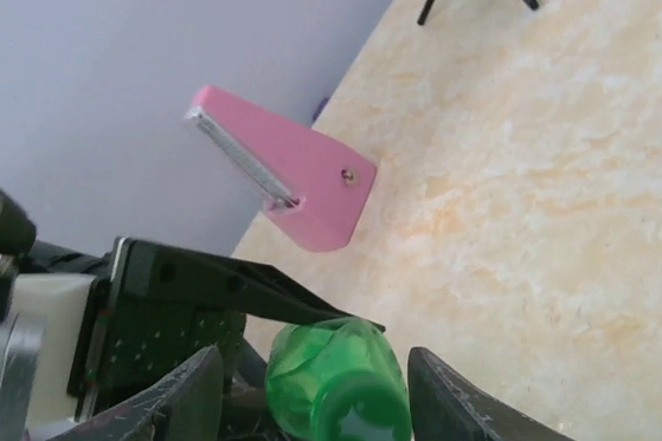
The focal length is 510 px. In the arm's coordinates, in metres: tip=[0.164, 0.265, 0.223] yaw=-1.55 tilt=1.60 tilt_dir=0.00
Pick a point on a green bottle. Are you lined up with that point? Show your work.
Green bottle: pixel (338, 396)
Where the gripper would land, going straight down: (363, 383)
Gap right in the image ~ -0.007 m
Gap up in the image ~ -0.003 m
Image right, in the arm's axes = (cos(yaw), sin(yaw)) = (cos(-1.55), sin(-1.55)) = (0.021, -1.000)
Image up, in the arm's axes = (-sin(yaw), cos(yaw)) = (1.000, 0.021)
Move = gap right * image right + gap up * image up = -0.007 * (0.021, -1.000) + (-0.003) * (1.000, 0.021) = (-0.003, 0.007) m
Goal = tip + move = (0.164, 0.265) + (-0.003, 0.007) = (0.161, 0.272) m
Distance to move = sqrt((-0.003)**2 + 0.007**2) = 0.008 m
Lined up (within 0.02 m)? 0.008 < 0.02, so yes
